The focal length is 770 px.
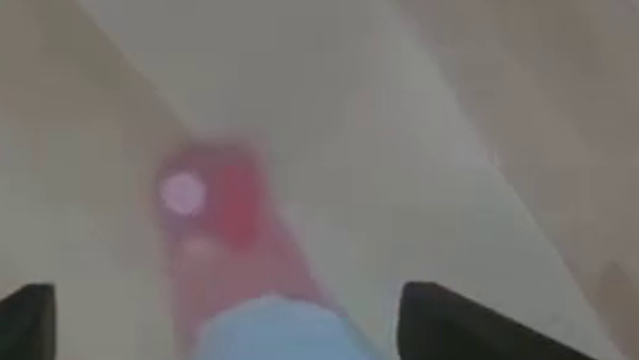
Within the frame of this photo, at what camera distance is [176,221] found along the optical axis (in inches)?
6.16

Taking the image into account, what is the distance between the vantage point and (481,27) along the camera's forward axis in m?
0.159

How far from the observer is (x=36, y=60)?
13.4 cm

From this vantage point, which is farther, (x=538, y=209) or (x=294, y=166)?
(x=538, y=209)

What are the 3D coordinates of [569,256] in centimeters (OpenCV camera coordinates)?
(5.5, 1.8, 19.0)

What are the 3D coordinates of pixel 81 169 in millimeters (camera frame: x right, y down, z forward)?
(-47, -2, 145)

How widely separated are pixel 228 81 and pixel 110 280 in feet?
0.161

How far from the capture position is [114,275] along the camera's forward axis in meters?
0.157

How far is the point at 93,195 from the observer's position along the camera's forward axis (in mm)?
148

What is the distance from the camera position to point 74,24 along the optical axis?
0.134 metres

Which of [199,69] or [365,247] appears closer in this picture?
[199,69]

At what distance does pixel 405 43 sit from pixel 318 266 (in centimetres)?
5.1

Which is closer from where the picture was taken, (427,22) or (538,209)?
(427,22)

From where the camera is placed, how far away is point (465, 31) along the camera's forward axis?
0.519ft

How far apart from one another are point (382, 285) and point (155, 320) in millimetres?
51

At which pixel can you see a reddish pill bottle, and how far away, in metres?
[254, 344], 0.098 metres

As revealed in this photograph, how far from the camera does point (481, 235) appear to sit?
0.591 ft
